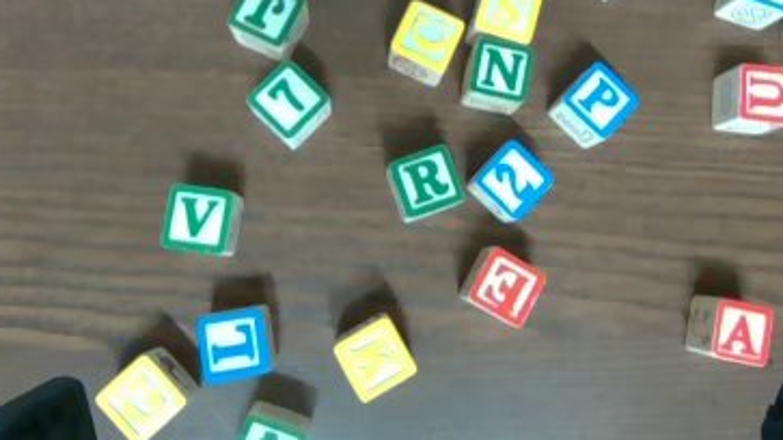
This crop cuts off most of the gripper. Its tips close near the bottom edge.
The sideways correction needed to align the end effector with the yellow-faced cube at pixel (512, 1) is 4.5 centimetres right.
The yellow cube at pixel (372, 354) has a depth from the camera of 33.0 centimetres.
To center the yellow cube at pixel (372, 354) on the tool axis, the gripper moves 2.4 centimetres left and 15.0 centimetres down.
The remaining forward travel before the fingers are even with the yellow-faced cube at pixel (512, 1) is 29.1 centimetres.
